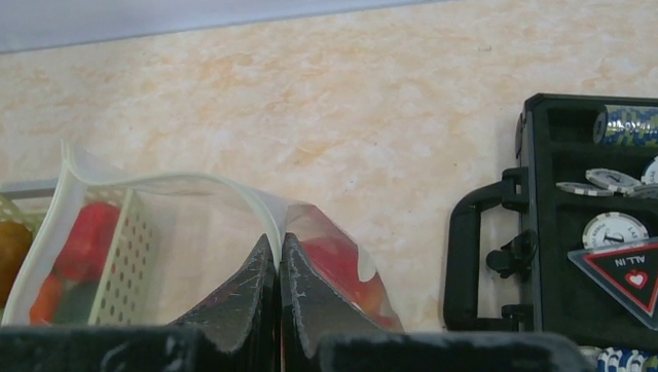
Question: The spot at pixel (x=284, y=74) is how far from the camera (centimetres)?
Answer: Approx. 56.6 cm.

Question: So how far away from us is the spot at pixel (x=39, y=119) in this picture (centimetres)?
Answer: Approx. 57.7 cm.

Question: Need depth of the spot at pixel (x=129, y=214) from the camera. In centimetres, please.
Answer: Approx. 37.1 cm.

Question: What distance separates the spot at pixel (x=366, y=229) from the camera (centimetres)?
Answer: Approx. 42.4 cm.

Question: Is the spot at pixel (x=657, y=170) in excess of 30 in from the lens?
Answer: No.

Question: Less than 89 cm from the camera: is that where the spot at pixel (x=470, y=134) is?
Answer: Yes.

